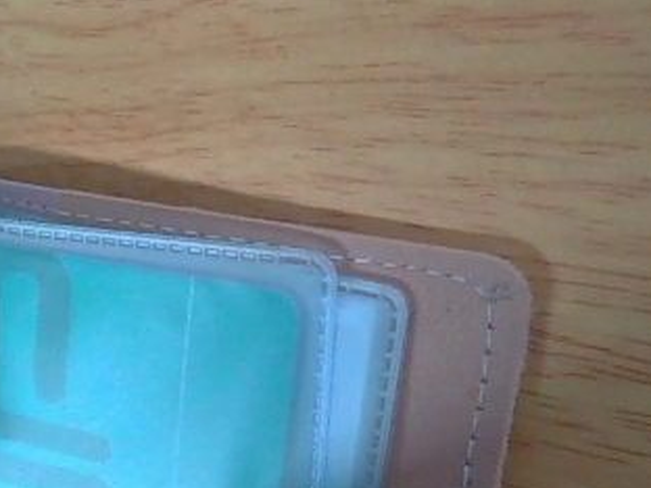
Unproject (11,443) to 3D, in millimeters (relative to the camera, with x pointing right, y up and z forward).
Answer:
(-39, -25, 97)

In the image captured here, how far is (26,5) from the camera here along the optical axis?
0.355 ft

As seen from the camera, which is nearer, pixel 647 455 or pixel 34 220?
pixel 647 455

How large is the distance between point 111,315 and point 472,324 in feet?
0.130

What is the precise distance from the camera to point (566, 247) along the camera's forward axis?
0.082m

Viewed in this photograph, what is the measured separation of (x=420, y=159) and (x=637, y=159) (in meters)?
0.020

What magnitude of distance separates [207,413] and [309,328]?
0.015 metres

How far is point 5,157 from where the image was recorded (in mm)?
111

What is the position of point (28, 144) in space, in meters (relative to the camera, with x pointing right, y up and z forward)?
(-0.040, 0.013, 0.110)

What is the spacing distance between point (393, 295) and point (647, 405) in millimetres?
26

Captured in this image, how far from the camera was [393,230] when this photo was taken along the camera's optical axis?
0.089 m

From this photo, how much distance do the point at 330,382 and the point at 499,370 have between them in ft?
0.056

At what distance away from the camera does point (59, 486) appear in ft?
0.313

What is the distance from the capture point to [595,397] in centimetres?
8.2

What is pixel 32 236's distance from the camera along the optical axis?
0.097 m

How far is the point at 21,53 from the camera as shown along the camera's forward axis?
109mm

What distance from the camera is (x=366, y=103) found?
0.090 metres

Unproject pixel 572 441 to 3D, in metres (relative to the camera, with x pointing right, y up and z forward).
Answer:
(0.024, -0.020, 0.083)

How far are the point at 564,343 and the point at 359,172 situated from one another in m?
0.027
